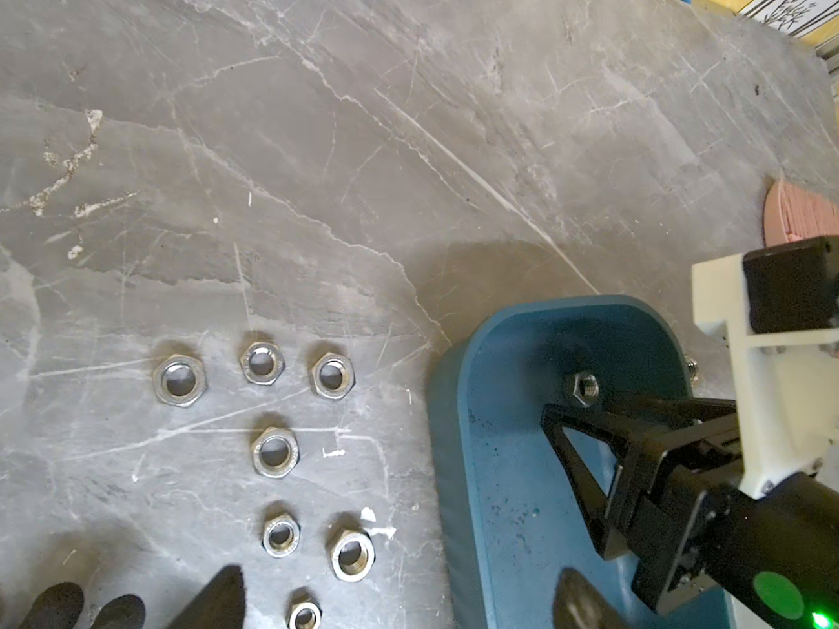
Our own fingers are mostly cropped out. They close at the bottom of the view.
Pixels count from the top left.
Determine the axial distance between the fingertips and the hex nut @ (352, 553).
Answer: ~10.6 centimetres
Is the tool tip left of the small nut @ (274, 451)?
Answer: Nope
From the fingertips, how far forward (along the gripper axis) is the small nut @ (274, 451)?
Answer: ~12.6 centimetres
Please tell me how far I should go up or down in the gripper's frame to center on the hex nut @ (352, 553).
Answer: 11.9 centimetres down
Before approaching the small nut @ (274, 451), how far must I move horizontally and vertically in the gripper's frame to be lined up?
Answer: 6.4 centimetres to the left; 6.7 centimetres down
